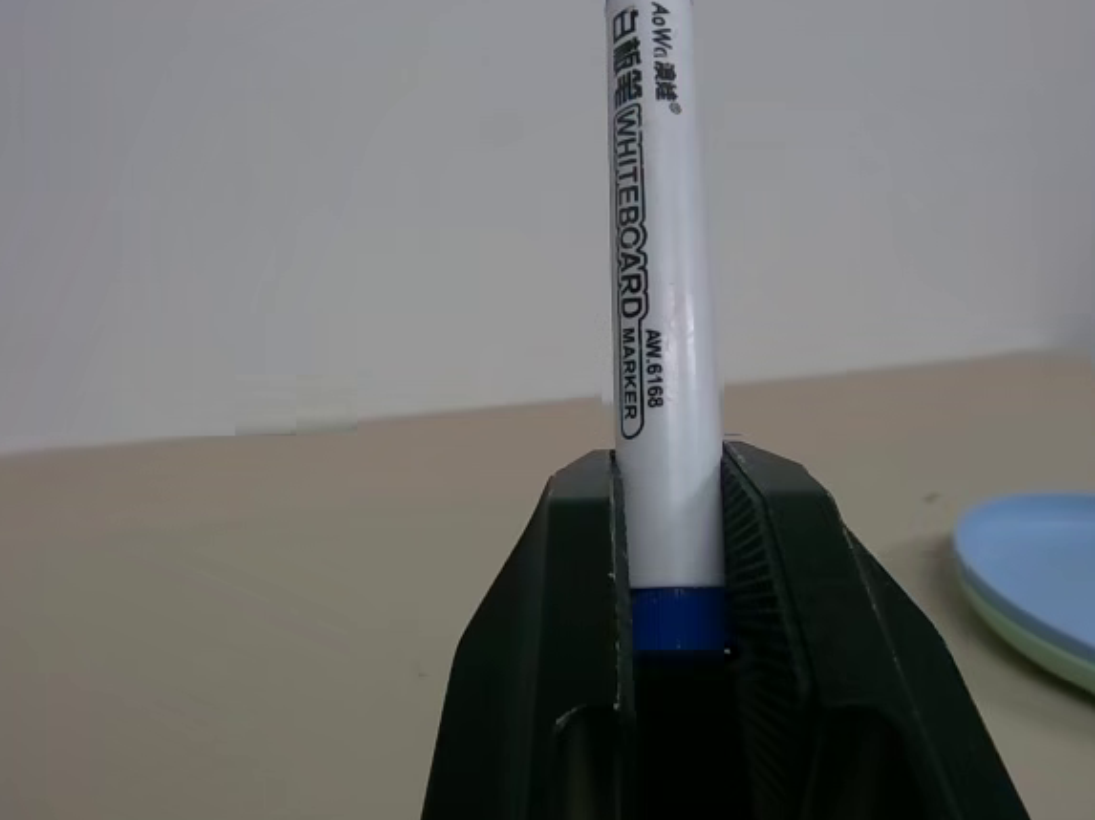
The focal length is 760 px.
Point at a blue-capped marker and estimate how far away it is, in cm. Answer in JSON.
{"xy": [667, 400], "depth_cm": 9.1}
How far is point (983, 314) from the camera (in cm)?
83.4
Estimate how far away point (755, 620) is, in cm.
6.9
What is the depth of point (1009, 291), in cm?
83.5
